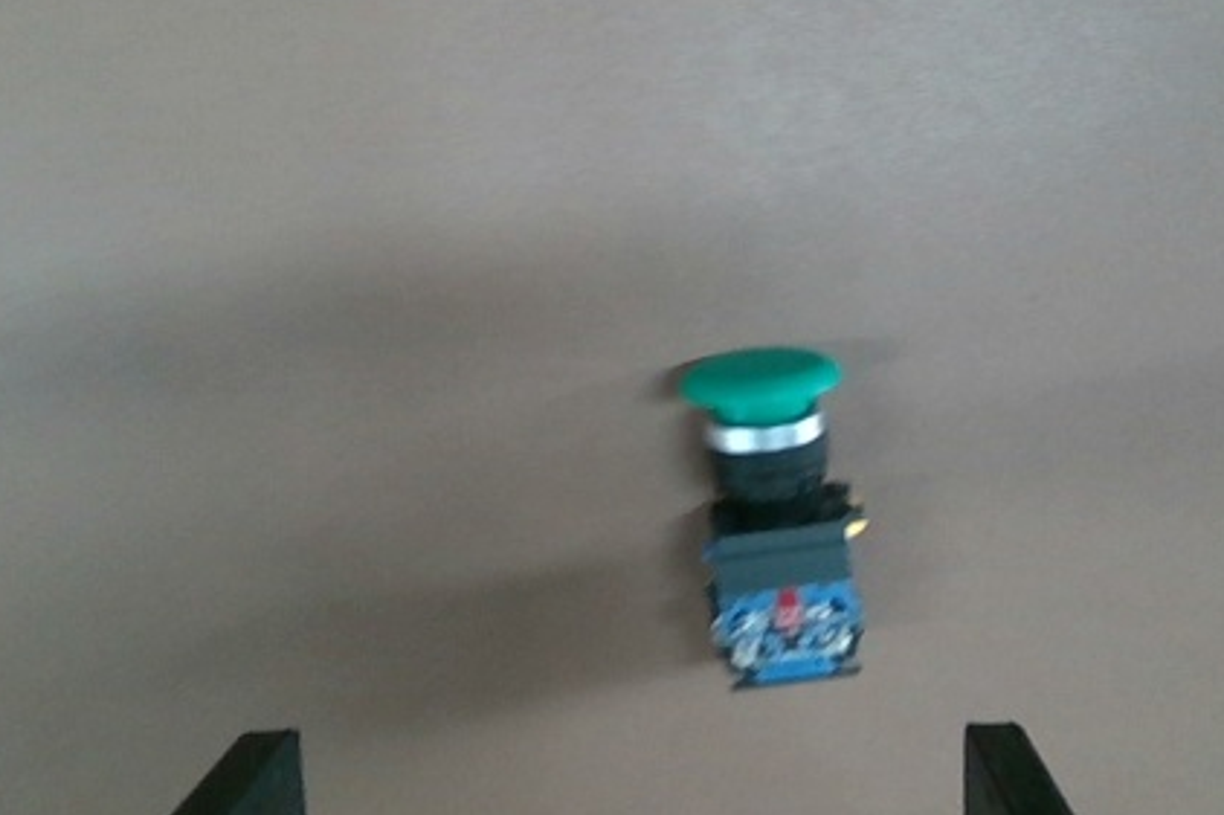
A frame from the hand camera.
Prompt: Estimate the actual length of the green cap. (Unit: centimetres)
Response: roughly 3.6 cm

